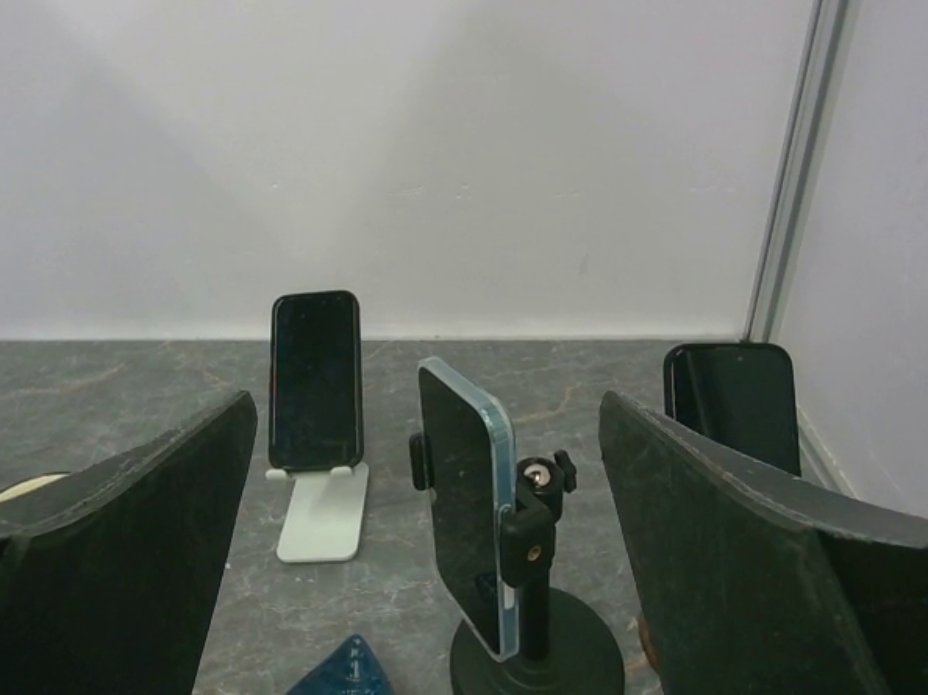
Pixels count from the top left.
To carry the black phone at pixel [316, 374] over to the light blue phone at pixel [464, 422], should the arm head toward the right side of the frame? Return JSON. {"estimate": "yes"}
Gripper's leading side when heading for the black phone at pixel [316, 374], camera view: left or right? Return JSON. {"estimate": "left"}
